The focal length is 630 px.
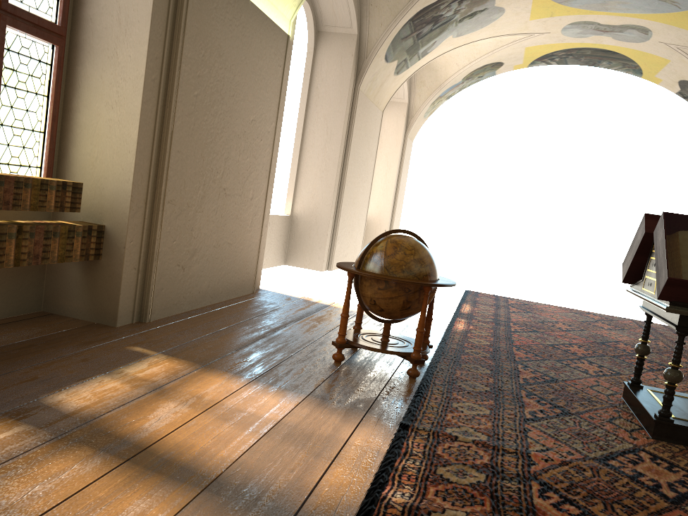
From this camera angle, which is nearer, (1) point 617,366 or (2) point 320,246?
(1) point 617,366

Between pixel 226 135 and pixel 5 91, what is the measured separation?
2.80 m

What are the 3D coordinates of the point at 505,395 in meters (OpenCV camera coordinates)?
(1.56, 1.33, 6.01)

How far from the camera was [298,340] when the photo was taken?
7095 mm

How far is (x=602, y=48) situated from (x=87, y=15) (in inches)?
682

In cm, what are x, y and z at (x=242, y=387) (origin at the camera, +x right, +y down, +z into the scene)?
(-84, 108, 518)

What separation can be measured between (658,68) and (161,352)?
19.3 meters

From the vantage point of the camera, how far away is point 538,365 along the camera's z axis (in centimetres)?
758

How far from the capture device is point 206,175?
7691mm

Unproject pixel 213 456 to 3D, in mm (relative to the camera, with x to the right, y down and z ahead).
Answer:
(-791, 1208, 3781)

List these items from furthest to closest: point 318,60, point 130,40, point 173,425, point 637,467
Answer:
point 318,60 > point 130,40 > point 637,467 > point 173,425

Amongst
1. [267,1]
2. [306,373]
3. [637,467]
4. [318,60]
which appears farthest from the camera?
[318,60]

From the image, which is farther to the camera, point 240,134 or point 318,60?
point 318,60

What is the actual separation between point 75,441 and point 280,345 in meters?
3.21

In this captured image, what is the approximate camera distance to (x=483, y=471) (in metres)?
4.09

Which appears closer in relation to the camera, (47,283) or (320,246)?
(47,283)

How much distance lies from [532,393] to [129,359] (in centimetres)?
388

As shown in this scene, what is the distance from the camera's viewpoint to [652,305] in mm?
6131

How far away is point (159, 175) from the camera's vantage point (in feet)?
22.0

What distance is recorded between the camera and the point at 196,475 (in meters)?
3.50

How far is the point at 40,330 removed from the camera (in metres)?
5.91

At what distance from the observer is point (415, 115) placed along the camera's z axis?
21489mm

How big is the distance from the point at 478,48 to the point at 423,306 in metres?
15.2
